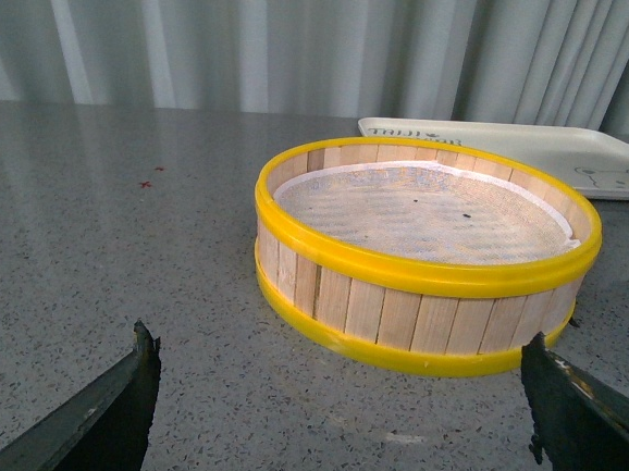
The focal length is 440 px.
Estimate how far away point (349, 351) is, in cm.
23.8
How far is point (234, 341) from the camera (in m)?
0.25
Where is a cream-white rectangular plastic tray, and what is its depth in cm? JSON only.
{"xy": [604, 168], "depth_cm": 57.2}
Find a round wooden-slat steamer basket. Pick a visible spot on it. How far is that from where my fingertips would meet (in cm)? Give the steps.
Where the fingertips would meet: at (335, 359), depth ≈ 10.2 cm
Round wooden-slat steamer basket: at (391, 310), depth ≈ 21.6 cm
Ahead = object depth − fingertip depth = 21.6 − 10.2 = 11.4 cm
Right of the fingertips ≈ 3.7 cm
Down from the fingertips ≈ 0.0 cm
Distance = √(ahead² + right² + down²) = √(11.4² + 3.7² + 0.0²) = 12.0 cm
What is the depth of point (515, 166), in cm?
34.1
